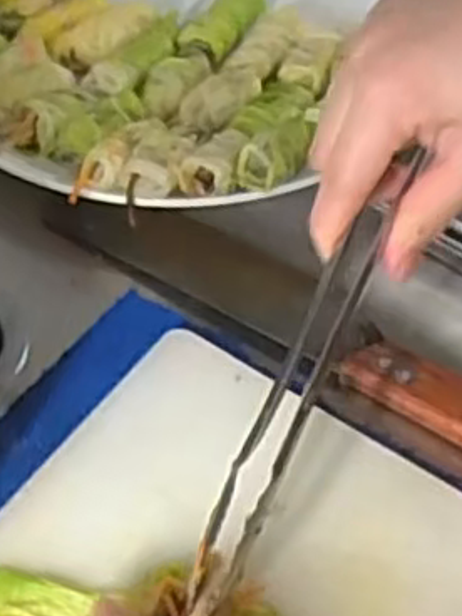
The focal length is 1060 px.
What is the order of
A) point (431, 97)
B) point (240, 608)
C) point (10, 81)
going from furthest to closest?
1. point (10, 81)
2. point (240, 608)
3. point (431, 97)

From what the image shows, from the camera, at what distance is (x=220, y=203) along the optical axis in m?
0.56

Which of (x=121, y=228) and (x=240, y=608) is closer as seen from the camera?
(x=240, y=608)

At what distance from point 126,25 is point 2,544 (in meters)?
0.34

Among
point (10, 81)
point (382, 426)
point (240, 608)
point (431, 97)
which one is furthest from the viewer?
point (10, 81)

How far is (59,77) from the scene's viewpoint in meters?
0.61

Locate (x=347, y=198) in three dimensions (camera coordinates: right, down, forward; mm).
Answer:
(43, -41, 396)

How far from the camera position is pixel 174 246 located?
0.57 meters

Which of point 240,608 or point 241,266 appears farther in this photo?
point 241,266

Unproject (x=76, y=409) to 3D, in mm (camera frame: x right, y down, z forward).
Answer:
(-76, 49, 516)

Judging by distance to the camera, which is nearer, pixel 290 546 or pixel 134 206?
pixel 290 546

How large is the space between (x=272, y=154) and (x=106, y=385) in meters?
0.15

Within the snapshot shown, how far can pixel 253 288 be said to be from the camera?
0.56 m

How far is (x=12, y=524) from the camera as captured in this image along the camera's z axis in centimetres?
46.1

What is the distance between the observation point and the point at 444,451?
1.704ft

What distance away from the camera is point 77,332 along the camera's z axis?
545 millimetres

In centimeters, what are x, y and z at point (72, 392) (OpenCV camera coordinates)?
(-7.8, 4.2, 52.1)

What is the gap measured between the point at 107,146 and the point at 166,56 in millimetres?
102

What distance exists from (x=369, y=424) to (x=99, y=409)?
13.1 centimetres

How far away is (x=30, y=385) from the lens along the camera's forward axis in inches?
20.47

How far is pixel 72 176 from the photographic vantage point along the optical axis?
0.57 metres

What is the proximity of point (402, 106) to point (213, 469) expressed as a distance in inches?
7.74
